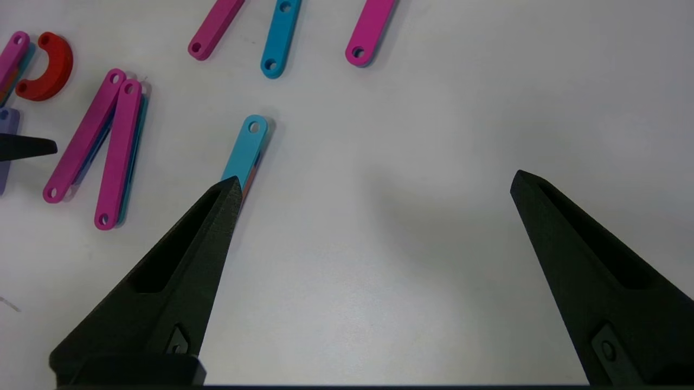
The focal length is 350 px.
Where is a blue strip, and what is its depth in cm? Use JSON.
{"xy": [244, 157], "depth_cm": 26.5}
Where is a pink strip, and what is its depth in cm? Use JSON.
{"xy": [66, 172], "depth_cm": 30.0}
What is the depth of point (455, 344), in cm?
22.7
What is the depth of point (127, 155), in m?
0.290
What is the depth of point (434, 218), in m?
0.242
